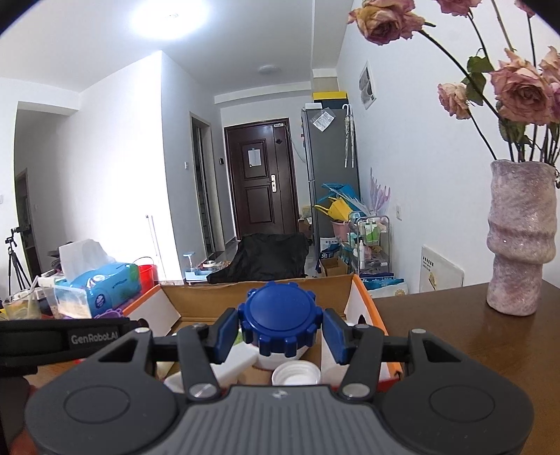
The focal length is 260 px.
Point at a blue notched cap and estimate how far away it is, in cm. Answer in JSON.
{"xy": [280, 320], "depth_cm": 13.6}
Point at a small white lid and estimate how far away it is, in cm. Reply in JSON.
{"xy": [295, 373], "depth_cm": 20.2}
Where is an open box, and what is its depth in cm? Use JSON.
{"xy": [364, 298], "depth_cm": 30.2}
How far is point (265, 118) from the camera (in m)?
4.115
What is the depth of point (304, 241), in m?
1.527
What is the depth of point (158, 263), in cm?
260.9
